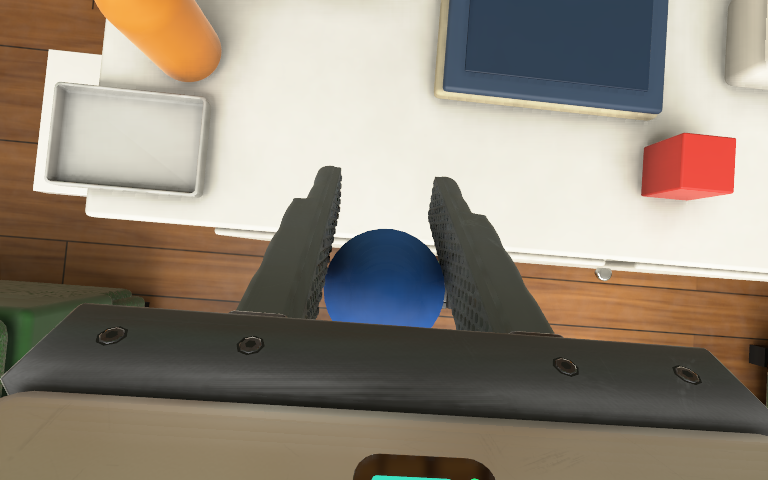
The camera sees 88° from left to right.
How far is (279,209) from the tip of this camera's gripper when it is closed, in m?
0.191

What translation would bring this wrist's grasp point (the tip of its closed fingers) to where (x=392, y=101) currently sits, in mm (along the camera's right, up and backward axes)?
(7, 109, -174)

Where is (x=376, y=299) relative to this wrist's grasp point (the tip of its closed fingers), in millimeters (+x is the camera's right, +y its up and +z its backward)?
(-4, -47, 58)

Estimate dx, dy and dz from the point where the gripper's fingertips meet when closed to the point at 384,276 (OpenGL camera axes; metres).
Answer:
(-0.001, -0.038, 0.057)

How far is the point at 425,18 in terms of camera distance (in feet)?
1.265

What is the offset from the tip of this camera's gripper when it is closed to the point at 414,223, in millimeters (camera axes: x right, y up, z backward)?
(28, -9, -172)

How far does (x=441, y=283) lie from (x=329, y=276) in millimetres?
44

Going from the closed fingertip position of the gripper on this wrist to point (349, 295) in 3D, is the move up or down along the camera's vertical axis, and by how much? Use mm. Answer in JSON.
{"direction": "down", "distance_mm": 45}

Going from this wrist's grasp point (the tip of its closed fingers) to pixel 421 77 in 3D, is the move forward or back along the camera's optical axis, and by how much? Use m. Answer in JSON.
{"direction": "forward", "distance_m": 0.177}

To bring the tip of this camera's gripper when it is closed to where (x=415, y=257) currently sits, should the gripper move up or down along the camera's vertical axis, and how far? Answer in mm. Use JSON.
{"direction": "down", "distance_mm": 31}

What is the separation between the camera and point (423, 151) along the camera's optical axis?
381mm

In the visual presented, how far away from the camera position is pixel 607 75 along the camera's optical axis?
36.7cm

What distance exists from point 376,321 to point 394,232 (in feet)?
0.115

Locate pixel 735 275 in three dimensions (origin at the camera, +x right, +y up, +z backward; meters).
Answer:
(0.476, -0.048, -0.538)

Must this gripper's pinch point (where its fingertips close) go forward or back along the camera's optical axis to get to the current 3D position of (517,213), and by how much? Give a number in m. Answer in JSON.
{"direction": "forward", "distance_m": 0.179}

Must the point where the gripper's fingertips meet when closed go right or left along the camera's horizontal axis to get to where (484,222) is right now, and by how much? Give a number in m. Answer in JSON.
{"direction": "right", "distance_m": 0.038}

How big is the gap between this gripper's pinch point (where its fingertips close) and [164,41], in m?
0.226

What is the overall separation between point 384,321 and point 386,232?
34 mm

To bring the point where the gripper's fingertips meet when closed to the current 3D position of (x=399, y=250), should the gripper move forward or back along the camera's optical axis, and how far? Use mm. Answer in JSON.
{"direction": "back", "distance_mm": 55}

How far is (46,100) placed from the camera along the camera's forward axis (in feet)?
2.721
